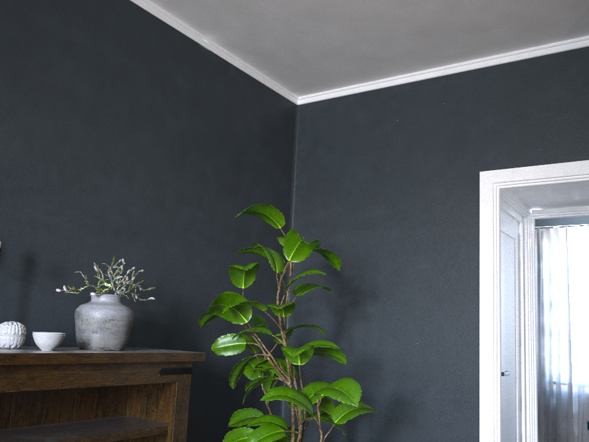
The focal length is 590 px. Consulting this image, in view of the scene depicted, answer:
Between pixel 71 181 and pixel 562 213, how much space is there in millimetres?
3209

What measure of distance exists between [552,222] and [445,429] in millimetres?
5223

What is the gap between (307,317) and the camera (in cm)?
402

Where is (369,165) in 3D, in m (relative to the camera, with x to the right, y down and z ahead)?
(0.51, -0.37, 3.97)

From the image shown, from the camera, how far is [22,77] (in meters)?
2.58

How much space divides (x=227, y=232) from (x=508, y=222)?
1854mm

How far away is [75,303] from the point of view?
2.72m

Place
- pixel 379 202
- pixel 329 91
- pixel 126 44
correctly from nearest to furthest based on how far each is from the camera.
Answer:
pixel 126 44 → pixel 379 202 → pixel 329 91

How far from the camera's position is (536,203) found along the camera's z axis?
13.2 feet

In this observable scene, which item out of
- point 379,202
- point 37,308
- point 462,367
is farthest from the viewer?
point 379,202

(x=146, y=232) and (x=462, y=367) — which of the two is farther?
(x=462, y=367)

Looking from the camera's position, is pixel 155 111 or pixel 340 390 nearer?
pixel 340 390

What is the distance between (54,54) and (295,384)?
6.19ft

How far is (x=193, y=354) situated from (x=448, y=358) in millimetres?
1575

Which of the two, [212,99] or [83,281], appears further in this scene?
[212,99]

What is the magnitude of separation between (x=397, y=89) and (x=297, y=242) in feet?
5.59

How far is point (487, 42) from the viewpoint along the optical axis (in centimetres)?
345

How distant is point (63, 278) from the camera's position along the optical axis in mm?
2676

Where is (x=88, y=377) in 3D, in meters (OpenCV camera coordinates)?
(-0.79, 0.60, 2.25)

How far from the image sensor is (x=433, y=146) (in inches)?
147

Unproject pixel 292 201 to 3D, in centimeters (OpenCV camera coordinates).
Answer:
(-1, -14, 426)

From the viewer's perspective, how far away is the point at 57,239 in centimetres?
266

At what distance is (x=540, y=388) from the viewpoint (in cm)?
726
